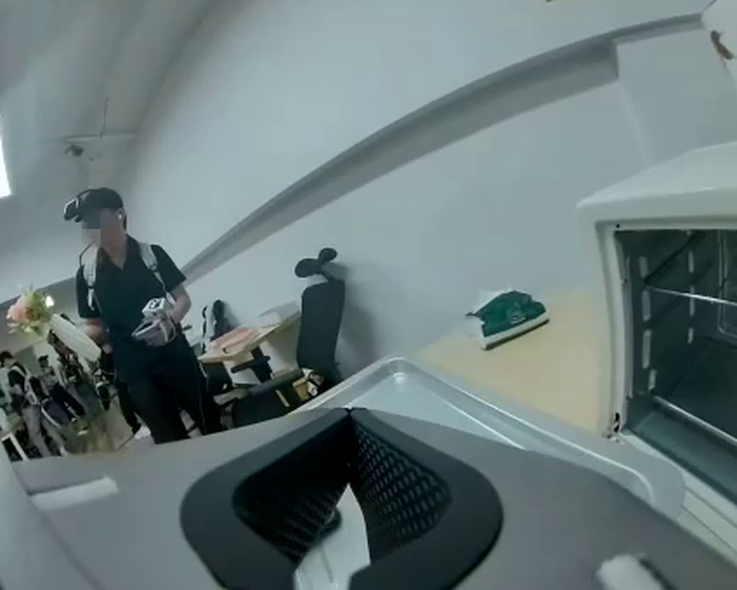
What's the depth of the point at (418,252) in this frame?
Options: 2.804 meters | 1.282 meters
1.282 meters
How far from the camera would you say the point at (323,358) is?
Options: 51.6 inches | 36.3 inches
51.6 inches
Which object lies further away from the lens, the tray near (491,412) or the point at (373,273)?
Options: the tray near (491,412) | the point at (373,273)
the point at (373,273)
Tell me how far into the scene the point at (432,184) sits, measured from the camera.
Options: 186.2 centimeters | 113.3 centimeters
113.3 centimeters
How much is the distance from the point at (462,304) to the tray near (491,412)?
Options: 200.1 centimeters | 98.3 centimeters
98.3 centimeters
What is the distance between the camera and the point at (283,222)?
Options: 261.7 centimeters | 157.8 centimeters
157.8 centimeters
